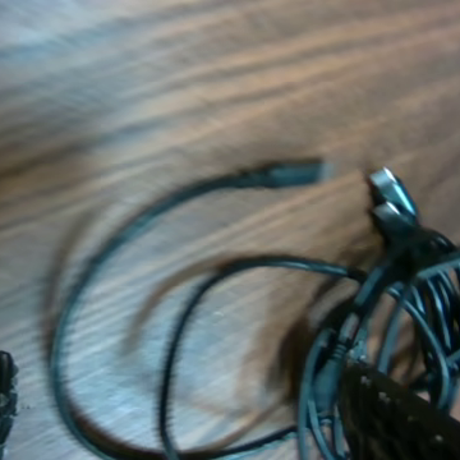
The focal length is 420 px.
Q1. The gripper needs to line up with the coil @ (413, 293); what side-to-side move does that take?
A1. right by 0.096 m

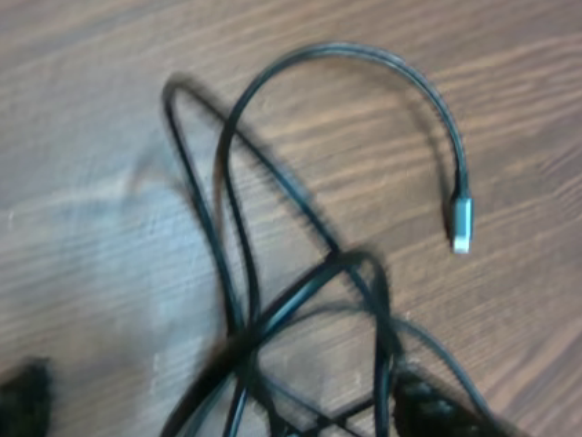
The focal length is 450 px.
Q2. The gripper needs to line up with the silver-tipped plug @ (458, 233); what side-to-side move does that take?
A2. right by 0.124 m

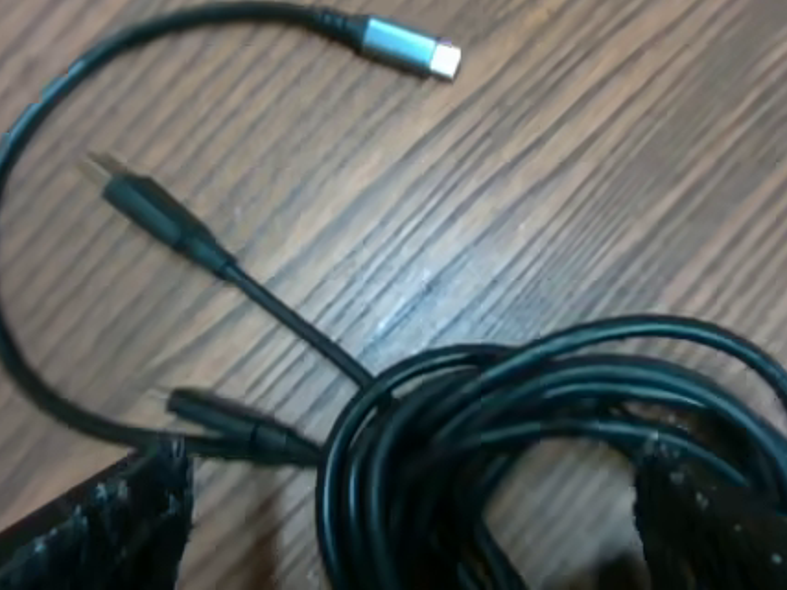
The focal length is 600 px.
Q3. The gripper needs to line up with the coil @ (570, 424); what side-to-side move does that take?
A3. right by 0.032 m

